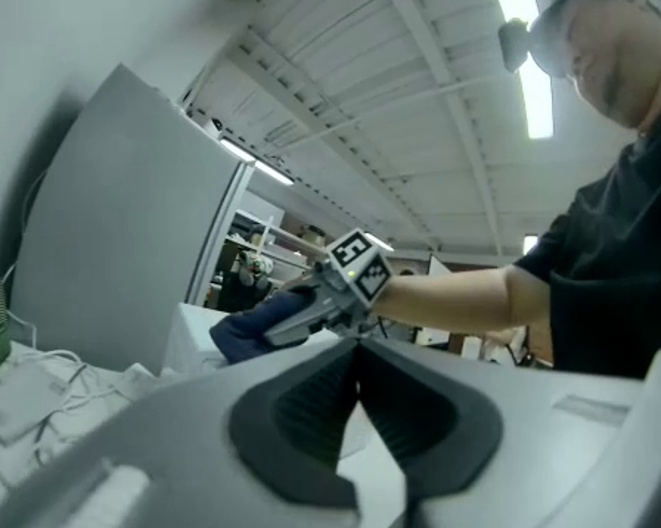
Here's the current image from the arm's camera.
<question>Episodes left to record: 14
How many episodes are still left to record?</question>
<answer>There are 14 episodes left to record.</answer>
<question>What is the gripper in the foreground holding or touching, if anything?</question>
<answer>The black gripper jaws in the foreground don't appear to be holding anything.</answer>
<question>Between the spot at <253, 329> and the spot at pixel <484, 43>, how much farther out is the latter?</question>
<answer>60 centimeters</answer>
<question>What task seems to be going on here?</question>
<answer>A person wearing a hand-mounted device with printed square markers seems to be handling something dark blue, though the exact task isn't clear.</answer>
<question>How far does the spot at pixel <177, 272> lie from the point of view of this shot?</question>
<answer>63 centimeters</answer>
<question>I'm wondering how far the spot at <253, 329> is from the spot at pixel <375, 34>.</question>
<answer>197 centimeters</answer>
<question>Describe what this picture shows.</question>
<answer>A wide-angle view past black gripper jaws shows a person in a dark short-sleeved shirt reaching out with a marker-covered device on their hand, in a room with a white beamed ceiling, strip lights, shelves and a large grey panel.</answer>
